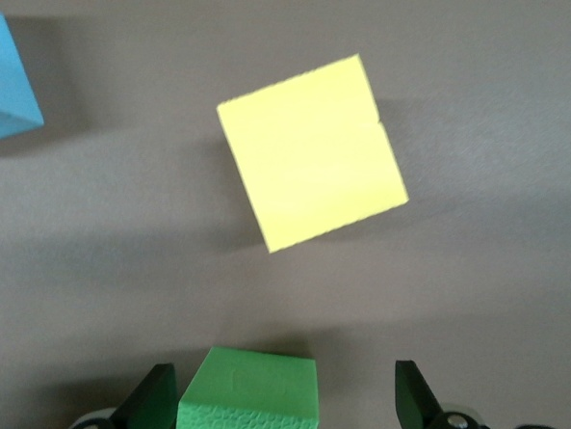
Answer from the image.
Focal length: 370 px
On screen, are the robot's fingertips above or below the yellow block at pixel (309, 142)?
below
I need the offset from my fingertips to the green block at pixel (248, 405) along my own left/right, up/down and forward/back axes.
0.016 metres left / 0.014 metres down / 0.006 metres back
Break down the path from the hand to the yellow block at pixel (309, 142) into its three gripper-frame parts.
0.010 metres right / 0.097 metres up / 0.004 metres back
